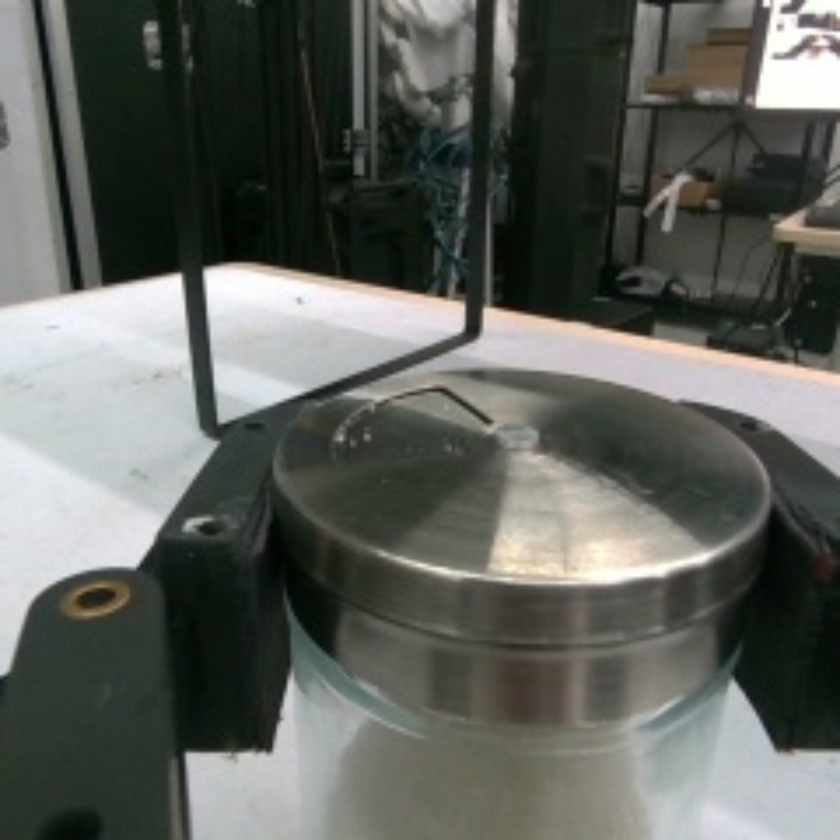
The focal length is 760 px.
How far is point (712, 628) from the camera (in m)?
0.071
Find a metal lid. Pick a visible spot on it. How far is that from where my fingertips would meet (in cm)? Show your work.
Where the fingertips would meet: at (483, 462), depth ≈ 11.2 cm
Metal lid: at (519, 509), depth ≈ 7.3 cm
Ahead = object depth - fingertip depth = 7.3 - 11.2 = -3.9 cm
Right of the fingertips ≈ 0.0 cm
Down from the fingertips ≈ 0.2 cm
Total distance = √(ahead² + right² + down²) = √((-3.9)² + 0.0² + 0.2²) = 3.9 cm
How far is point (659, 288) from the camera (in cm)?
308.8
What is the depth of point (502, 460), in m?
0.083
